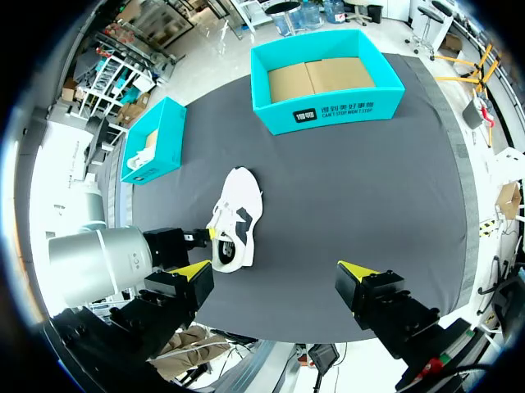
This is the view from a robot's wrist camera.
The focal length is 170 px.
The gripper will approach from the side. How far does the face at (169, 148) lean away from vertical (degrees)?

1

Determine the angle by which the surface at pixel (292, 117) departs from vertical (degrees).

2

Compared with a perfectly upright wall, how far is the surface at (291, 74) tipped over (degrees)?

89

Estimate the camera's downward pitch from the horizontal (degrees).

67

